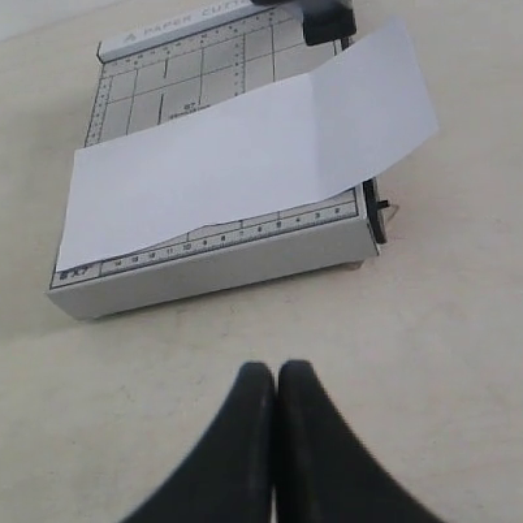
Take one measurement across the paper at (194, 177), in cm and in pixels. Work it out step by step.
Actual size ≈ 21.4 cm
Endpoints: (64, 231), (424, 83)
Size in pixels = √((424 − 64)² + (231 − 83)²) = 389 px
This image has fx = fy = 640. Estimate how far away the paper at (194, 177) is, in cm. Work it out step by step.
Distance from the camera = focal length × actual size ÷ size in pixels = 640 × 21.4 ÷ 389 = 35.2 cm
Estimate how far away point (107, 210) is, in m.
0.370
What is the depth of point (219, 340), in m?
0.335
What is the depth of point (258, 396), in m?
0.101
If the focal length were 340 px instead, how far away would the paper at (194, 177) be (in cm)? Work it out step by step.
Distance from the camera = focal length × actual size ÷ size in pixels = 340 × 21.4 ÷ 389 = 18.7 cm
